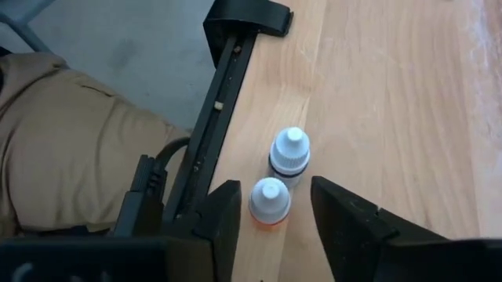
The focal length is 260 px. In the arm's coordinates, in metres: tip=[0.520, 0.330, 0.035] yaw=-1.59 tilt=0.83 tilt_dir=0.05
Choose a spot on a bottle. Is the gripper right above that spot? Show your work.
Bottle: at (290, 149)
Where the gripper would land: (277, 184)
Offset right in the image ≈ 0.006 m
Offset up in the image ≈ 0.010 m
Image right, in the arm's axes = (cos(yaw), sin(yaw)) = (cos(-1.59), sin(-1.59)) = (-0.019, -1.000)
Image up, in the arm's axes = (-sin(yaw), cos(yaw)) = (1.000, -0.019)
Move = offset right · image right + offset up · image up = 0.006 · (-0.019, -1.000) + 0.010 · (1.000, -0.019) = (0.010, -0.006) m
Target = tip + move = (0.520, 0.330) + (0.010, -0.006) = (0.530, 0.324) m
Length of the move = √(0.010² + (-0.006)²) = 0.012 m
Lined up (within 0.02 m)? 0.012 < 0.02, so yes
